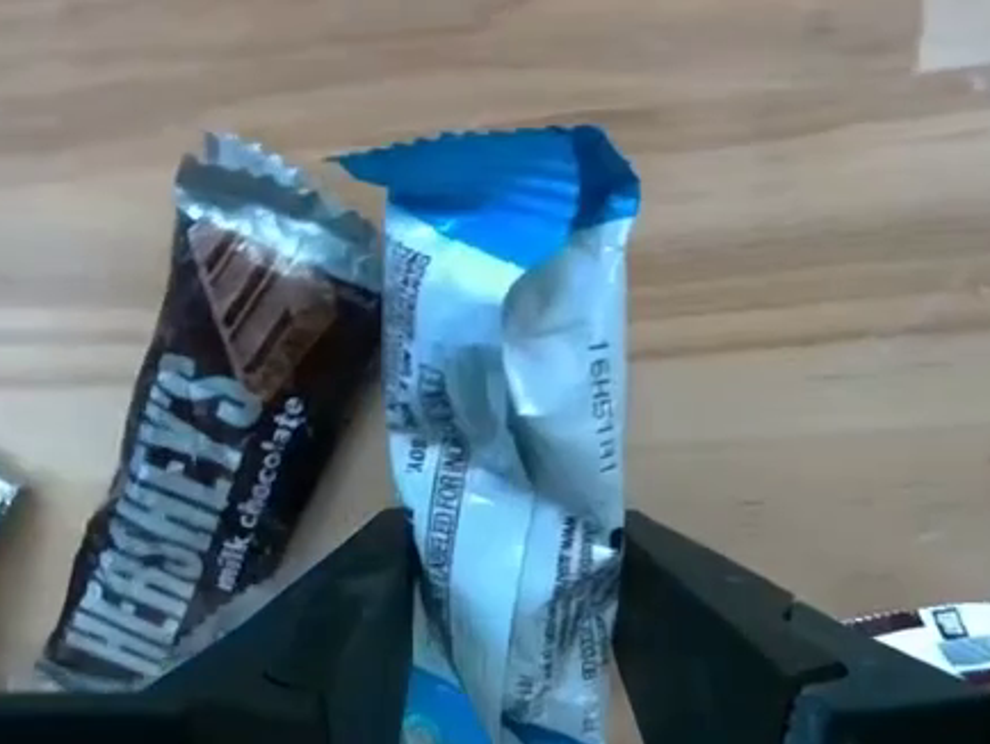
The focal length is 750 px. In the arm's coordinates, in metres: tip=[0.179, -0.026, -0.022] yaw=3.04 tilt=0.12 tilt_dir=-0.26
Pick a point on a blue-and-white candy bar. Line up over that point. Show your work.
Blue-and-white candy bar: pixel (505, 389)
Where the gripper would land: (523, 537)
Error right in the image ≈ -0.003 m
Error up in the image ≈ 0.028 m
Image right, in the arm's axes = (cos(yaw), sin(yaw)) = (cos(3.04), sin(3.04)) = (-0.995, 0.101)
Image up, in the arm's axes = (-sin(yaw), cos(yaw)) = (-0.101, -0.995)
Move = error right * image right + error up * image up = -0.003 * (-0.995, 0.101) + 0.028 * (-0.101, -0.995) = (0.000, -0.028) m
New position = tip + move = (0.179, -0.026) + (0.000, -0.028) = (0.179, -0.054) m
Distance to move = sqrt(0.000^2 + (-0.028)^2) = 0.028 m
Lined up before moving (within 0.02 m)? 0.028 >= 0.02, so no
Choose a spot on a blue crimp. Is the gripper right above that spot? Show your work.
Blue crimp: pixel (493, 170)
Where the gripper would land: (523, 537)
Error right in the image ≈ -0.004 m
Error up in the image ≈ 0.052 m
Image right, in the arm's axes = (cos(yaw), sin(yaw)) = (cos(3.04), sin(3.04)) = (-0.995, 0.101)
Image up, in the arm's axes = (-sin(yaw), cos(yaw)) = (-0.101, -0.995)
Move = error right * image right + error up * image up = -0.004 * (-0.995, 0.101) + 0.052 * (-0.101, -0.995) = (-0.001, -0.052) m
New position = tip + move = (0.179, -0.026) + (-0.001, -0.052) = (0.178, -0.078) m
Distance to move = sqrt((-0.001)^2 + (-0.052)^2) = 0.052 m
Lined up (within 0.02 m)? 0.052 >= 0.02, so no
